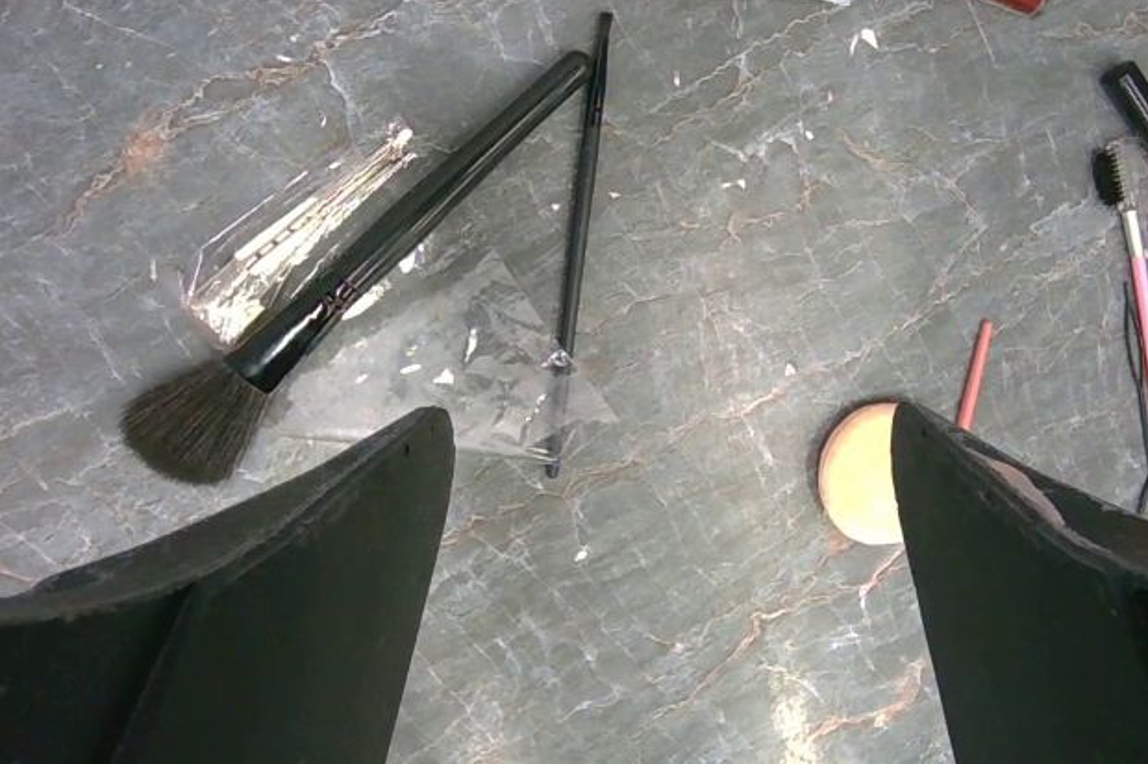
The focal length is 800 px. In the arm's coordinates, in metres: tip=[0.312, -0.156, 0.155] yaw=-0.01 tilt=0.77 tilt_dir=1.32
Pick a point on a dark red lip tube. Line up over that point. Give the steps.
Dark red lip tube: pixel (1126, 87)
Where the gripper would land: (580, 320)
Gap right in the image ≈ 0.216 m
Gap up in the image ≈ 0.087 m
Image right, in the arm's axes = (cos(yaw), sin(yaw)) = (cos(-0.01), sin(-0.01)) = (1.000, -0.010)
Image up, in the arm's axes = (-sin(yaw), cos(yaw)) = (0.010, 1.000)
Move = gap right × image right + gap up × image up = 0.216 × (1.000, -0.010) + 0.087 × (0.010, 1.000) = (0.217, 0.085) m
Target = tip + move = (0.312, -0.156) + (0.217, 0.085) = (0.529, -0.071) m
Length of the move = √(0.217² + 0.085²) = 0.233 m
Lined up before moving (within 0.02 m)? 0.233 ≥ 0.02, so no
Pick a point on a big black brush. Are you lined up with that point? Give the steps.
Big black brush: pixel (189, 422)
Where the gripper would land: (580, 320)
Gap right in the image ≈ -0.124 m
Gap up in the image ≈ -0.025 m
Image right, in the arm's axes = (cos(yaw), sin(yaw)) = (cos(-0.01), sin(-0.01)) = (1.000, -0.010)
Image up, in the arm's axes = (-sin(yaw), cos(yaw)) = (0.010, 1.000)
Move = gap right × image right + gap up × image up = -0.124 × (1.000, -0.010) + (-0.025) × (0.010, 1.000) = (-0.124, -0.024) m
Target = tip + move = (0.312, -0.156) + (-0.124, -0.024) = (0.188, -0.180) m
Length of the move = √((-0.124)² + (-0.024)²) = 0.126 m
Lined up (within 0.02 m)? 0.126 ≥ 0.02, so no
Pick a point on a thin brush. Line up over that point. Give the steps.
Thin brush: pixel (1106, 163)
Where the gripper would land: (580, 320)
Gap right in the image ≈ 0.215 m
Gap up in the image ≈ 0.058 m
Image right, in the arm's axes = (cos(yaw), sin(yaw)) = (cos(-0.01), sin(-0.01)) = (1.000, -0.010)
Image up, in the arm's axes = (-sin(yaw), cos(yaw)) = (0.010, 1.000)
Move = gap right × image right + gap up × image up = 0.215 × (1.000, -0.010) + 0.058 × (0.010, 1.000) = (0.216, 0.056) m
Target = tip + move = (0.312, -0.156) + (0.216, 0.056) = (0.528, -0.100) m
Length of the move = √(0.216² + 0.056²) = 0.223 m
Lined up before moving (within 0.02 m)? 0.223 ≥ 0.02, so no
